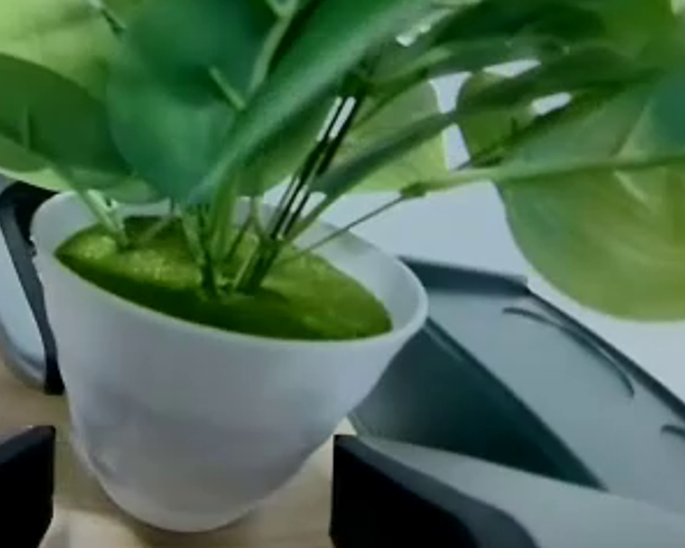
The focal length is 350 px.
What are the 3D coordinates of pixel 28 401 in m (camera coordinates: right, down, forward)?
(-0.123, 0.056, 0.099)

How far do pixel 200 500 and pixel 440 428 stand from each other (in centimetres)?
8.8

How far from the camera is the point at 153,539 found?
0.08 metres

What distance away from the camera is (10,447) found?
0.04m

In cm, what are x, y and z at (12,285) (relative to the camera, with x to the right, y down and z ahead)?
(-10.2, 0.4, 7.8)

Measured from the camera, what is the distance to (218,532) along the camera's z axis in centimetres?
9.8

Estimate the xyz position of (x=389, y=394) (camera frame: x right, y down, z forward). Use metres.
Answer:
(0.022, 0.051, 0.155)

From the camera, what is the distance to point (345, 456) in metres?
0.08

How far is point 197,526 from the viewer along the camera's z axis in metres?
0.09

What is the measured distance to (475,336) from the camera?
14.6 centimetres

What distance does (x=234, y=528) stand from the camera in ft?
0.33

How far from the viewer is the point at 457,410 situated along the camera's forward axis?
12.8 centimetres

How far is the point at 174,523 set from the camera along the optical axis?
8.7 cm

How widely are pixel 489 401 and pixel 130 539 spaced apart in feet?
0.40

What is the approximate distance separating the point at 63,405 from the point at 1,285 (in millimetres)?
63
